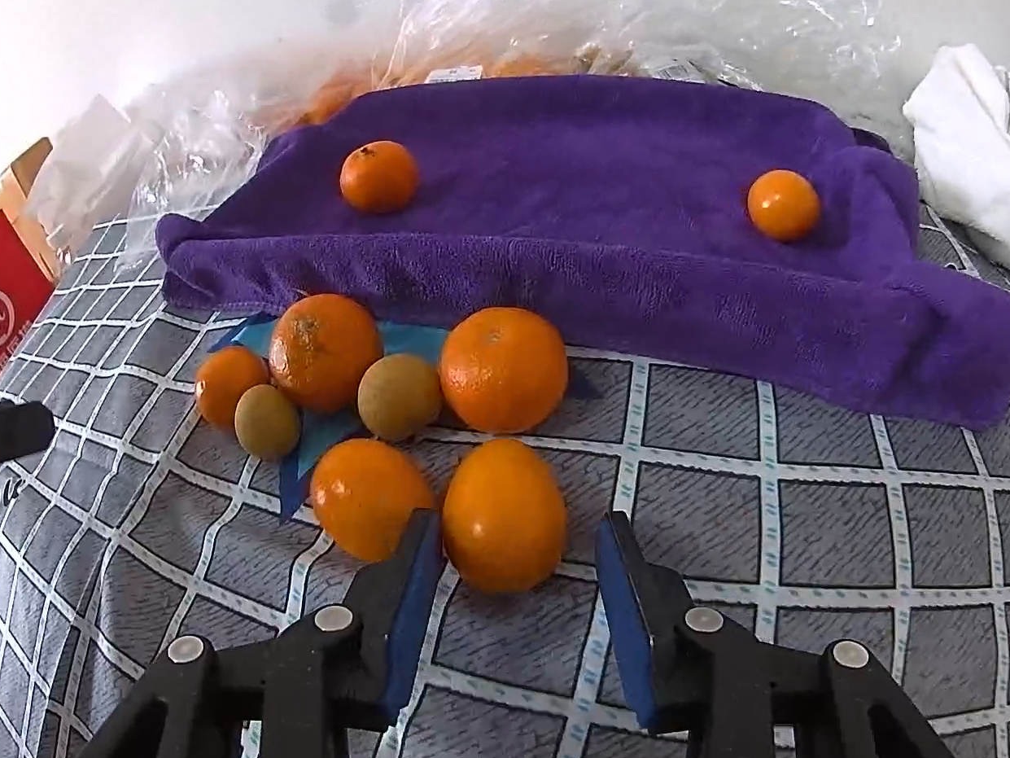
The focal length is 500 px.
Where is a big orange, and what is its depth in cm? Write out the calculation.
Location: (501, 359)
Edges: (439, 370), (567, 370)
Apparent span = 567 − 439 = 128 px
Physical span ≈ 3.9 cm
Depth = focal length × physical span ÷ apparent span = 500 × 3.9 ÷ 128 = 15.2 cm
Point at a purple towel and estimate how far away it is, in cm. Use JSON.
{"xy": [588, 204], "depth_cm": 23.0}
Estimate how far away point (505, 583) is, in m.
0.110
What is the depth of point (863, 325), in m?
0.129
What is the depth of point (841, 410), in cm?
14.3
